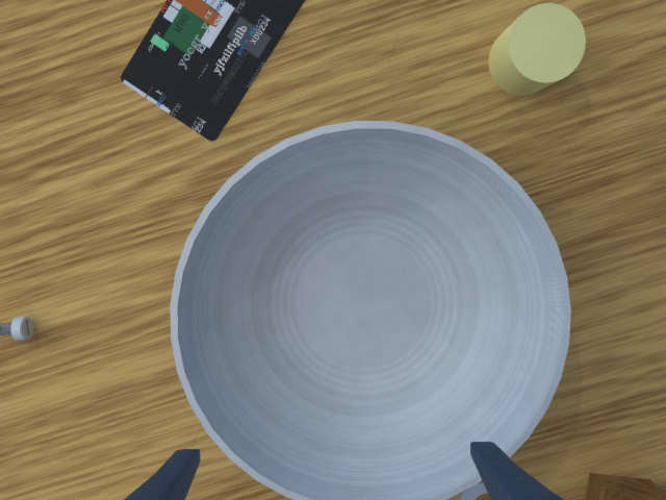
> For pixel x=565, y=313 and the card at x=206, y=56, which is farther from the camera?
The card at x=206, y=56.
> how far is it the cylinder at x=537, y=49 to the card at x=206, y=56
About 14.9 centimetres.
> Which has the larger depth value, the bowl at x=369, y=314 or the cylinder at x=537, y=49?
The bowl.
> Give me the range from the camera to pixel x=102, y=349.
About 26.9 centimetres.
